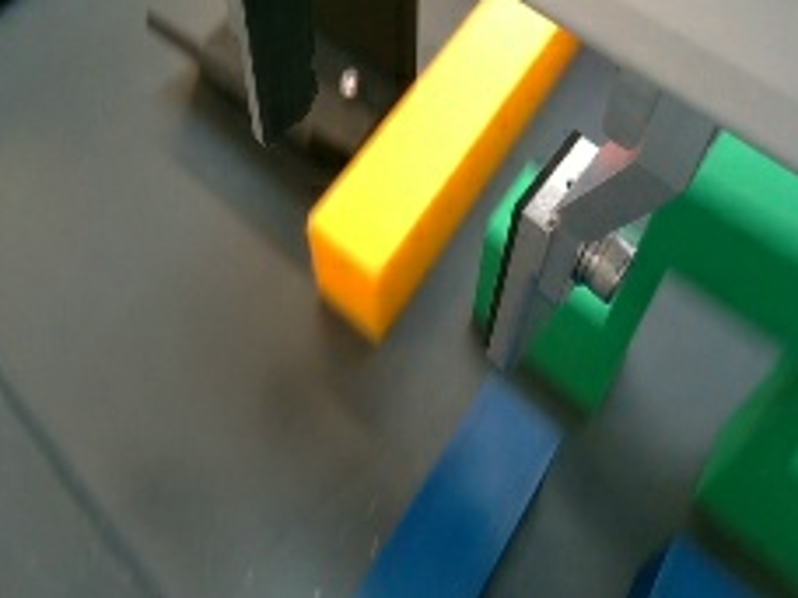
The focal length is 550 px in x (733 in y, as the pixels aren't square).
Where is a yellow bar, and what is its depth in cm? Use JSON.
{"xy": [383, 229], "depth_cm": 22.1}
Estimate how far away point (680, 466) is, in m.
0.21
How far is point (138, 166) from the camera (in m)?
0.30
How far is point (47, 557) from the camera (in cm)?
19.0
